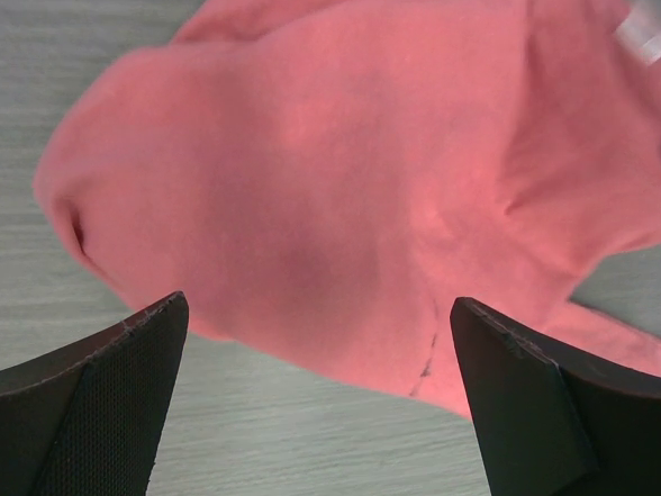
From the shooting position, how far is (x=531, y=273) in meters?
0.26

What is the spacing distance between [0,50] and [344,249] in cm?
18.8

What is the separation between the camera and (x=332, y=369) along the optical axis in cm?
23.5

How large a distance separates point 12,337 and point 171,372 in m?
0.14

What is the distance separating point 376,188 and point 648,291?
0.21m

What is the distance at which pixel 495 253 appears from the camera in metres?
0.26

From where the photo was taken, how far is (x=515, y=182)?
0.25 metres

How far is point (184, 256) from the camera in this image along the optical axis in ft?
0.70

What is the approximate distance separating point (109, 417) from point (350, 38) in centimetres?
19.4

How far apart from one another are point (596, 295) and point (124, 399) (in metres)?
0.29

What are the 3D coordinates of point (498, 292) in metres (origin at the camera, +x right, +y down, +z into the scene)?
(0.100, 0.027, 0.260)

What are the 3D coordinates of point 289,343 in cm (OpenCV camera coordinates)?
(-2.1, 5.0, 23.0)

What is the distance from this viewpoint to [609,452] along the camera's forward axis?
0.07 meters

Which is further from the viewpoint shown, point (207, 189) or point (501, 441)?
point (207, 189)

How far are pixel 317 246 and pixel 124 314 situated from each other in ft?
0.36

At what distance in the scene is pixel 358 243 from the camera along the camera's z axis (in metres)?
0.23

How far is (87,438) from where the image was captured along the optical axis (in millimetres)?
86

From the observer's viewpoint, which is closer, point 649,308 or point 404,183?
point 404,183

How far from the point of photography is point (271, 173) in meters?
0.22

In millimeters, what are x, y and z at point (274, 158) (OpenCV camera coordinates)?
(-27, -44, 218)

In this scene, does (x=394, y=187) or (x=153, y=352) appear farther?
(x=394, y=187)

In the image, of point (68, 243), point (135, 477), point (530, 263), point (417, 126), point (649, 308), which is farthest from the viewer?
point (649, 308)

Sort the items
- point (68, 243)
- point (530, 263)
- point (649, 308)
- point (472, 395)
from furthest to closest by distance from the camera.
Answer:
point (649, 308), point (530, 263), point (68, 243), point (472, 395)
